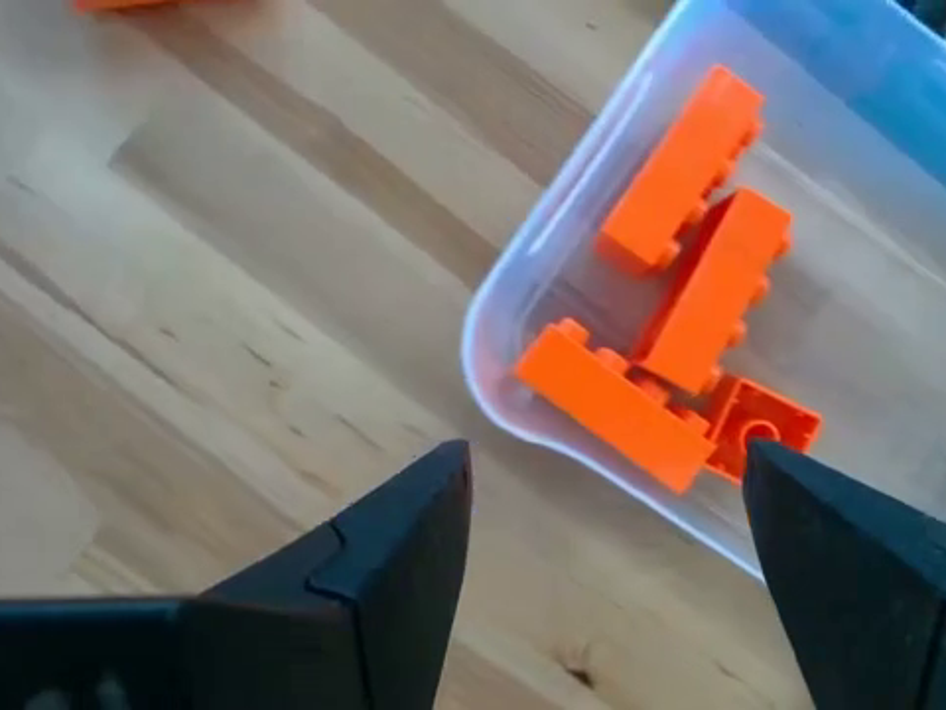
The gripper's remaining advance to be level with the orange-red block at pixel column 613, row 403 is 3 inches.
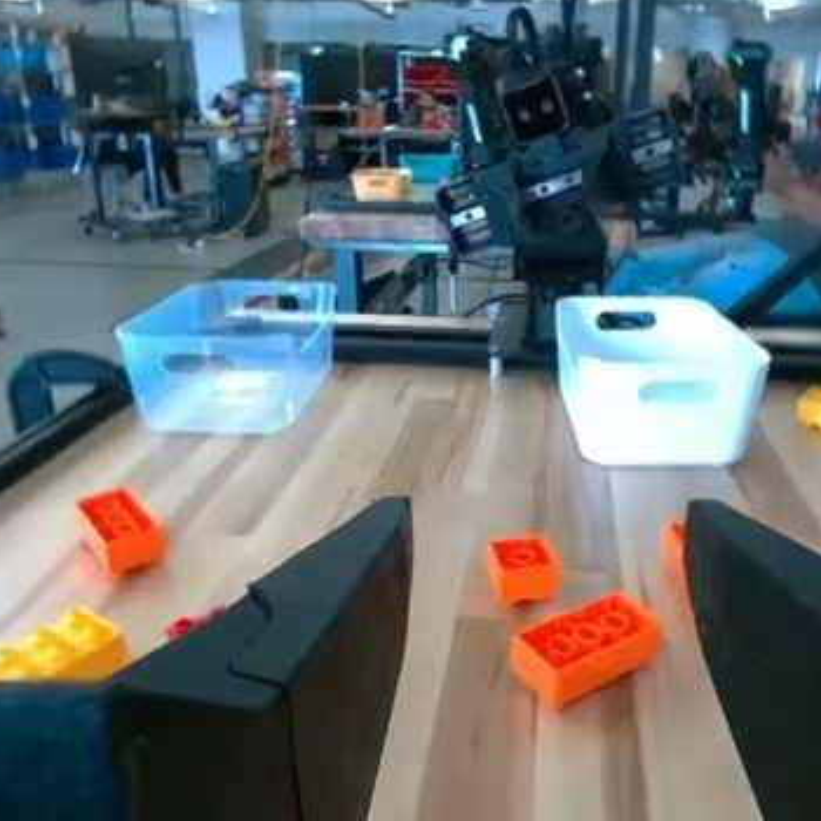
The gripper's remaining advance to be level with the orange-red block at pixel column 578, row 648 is 8 inches.
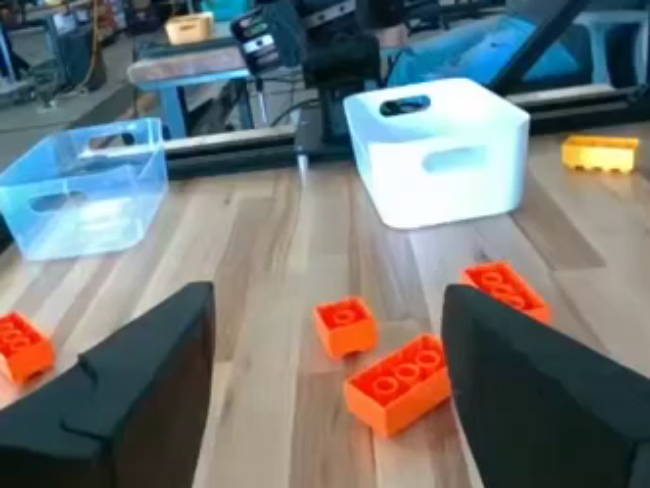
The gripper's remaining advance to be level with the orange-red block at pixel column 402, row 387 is 8 inches.
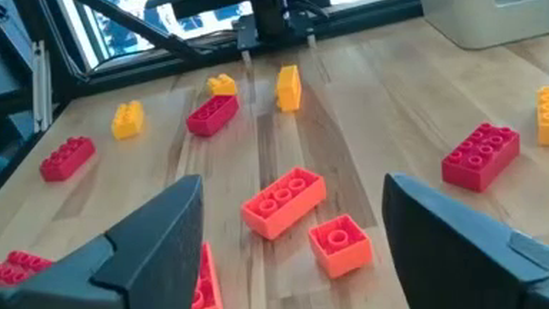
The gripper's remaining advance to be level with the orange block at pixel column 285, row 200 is 9 inches.
